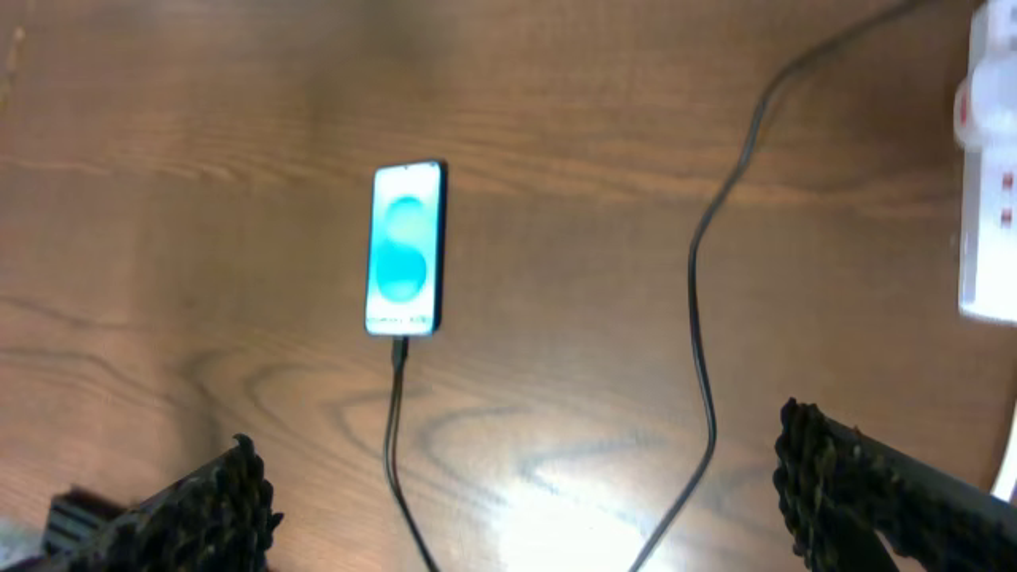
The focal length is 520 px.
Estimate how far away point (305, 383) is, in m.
0.50
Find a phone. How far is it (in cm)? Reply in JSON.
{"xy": [407, 205], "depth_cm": 47.7}
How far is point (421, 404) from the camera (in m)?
0.45
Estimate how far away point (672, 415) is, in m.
0.38
